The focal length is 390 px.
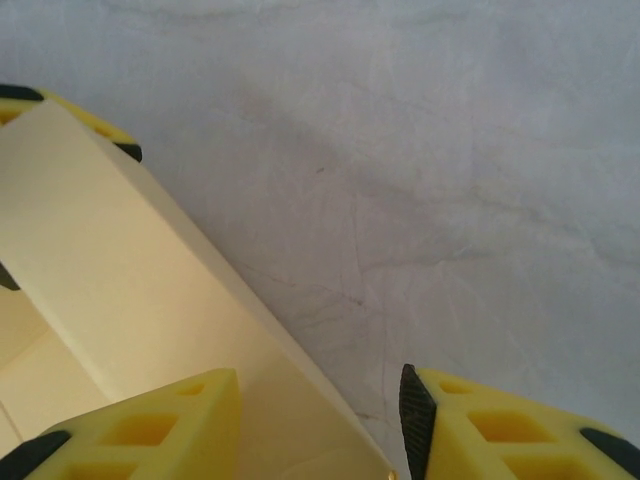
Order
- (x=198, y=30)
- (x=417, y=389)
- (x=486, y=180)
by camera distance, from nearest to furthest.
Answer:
(x=417, y=389) → (x=486, y=180) → (x=198, y=30)

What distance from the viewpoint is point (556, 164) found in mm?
199

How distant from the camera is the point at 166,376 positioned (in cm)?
10.1

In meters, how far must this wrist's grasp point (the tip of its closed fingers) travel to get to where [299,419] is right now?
0.013

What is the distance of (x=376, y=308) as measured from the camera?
19.9 centimetres

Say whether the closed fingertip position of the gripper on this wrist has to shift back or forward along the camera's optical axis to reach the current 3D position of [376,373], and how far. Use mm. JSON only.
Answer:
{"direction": "forward", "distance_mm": 99}

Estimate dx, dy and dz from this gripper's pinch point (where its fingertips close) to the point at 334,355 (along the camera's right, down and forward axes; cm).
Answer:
(0.8, 2.2, 10.4)

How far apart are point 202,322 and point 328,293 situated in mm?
107

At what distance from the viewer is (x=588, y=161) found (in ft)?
0.646

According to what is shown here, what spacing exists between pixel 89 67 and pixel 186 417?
0.903ft

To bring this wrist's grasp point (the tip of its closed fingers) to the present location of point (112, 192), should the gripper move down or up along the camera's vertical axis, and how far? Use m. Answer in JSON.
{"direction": "up", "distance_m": 0.049}

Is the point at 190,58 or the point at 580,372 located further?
the point at 190,58

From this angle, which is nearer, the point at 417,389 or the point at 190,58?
the point at 417,389

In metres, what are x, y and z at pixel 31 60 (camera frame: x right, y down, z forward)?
(-0.197, -0.126, 0.270)

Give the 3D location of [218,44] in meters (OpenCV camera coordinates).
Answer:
(-0.062, -0.125, 0.248)

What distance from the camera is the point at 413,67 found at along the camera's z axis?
0.732 feet

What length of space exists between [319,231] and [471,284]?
0.268 ft

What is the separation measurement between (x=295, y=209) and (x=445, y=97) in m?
0.104

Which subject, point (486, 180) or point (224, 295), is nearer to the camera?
point (224, 295)

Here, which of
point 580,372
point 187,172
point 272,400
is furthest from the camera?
point 187,172

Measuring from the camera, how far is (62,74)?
0.865 feet

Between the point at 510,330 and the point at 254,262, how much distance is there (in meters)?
0.133

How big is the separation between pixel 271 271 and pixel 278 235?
0.020 m

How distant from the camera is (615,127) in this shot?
19.8 cm

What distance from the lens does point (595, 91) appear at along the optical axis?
204 millimetres

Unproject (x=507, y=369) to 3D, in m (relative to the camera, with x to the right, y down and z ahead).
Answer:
(0.090, 0.060, 0.183)

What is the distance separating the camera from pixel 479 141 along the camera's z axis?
0.208m
